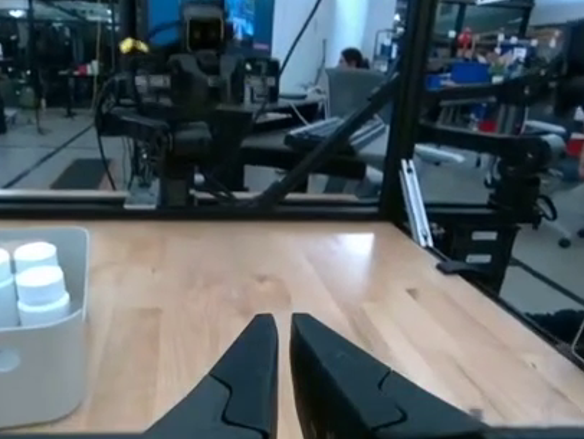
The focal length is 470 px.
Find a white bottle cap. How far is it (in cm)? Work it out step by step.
Position in the image: (39, 282)
Opposite edges: (40, 266), (40, 304)
Span in the image = 304 - 266 = 38 px
Actual span ≈ 3.2 cm
Depth = focal length · actual span / span in the image = 470 · 3.2 / 38 = 39.6 cm
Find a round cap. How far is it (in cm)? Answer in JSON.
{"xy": [33, 255], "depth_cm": 40.8}
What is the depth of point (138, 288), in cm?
52.3
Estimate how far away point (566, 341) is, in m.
0.483
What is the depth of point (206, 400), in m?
0.066
